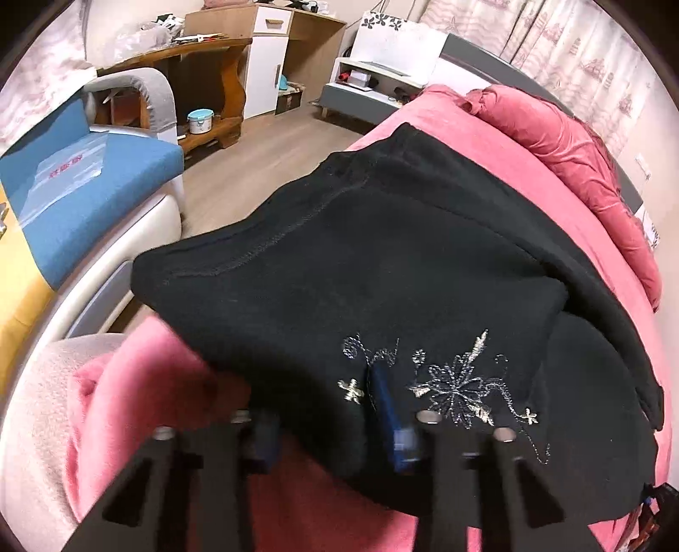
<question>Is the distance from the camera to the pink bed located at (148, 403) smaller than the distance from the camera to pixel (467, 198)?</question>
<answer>yes</answer>
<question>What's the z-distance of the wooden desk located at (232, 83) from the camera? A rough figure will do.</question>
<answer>803 mm</answer>
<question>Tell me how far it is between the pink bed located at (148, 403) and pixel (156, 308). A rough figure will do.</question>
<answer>48 mm</answer>
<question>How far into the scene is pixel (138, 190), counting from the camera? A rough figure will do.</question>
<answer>356 mm</answer>
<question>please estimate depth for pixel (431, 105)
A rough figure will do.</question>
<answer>603 mm</answer>
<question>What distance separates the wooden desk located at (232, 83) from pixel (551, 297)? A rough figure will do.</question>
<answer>1303 mm</answer>
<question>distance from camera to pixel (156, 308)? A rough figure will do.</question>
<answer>112 mm</answer>
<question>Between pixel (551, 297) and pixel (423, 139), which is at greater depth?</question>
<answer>pixel (423, 139)</answer>
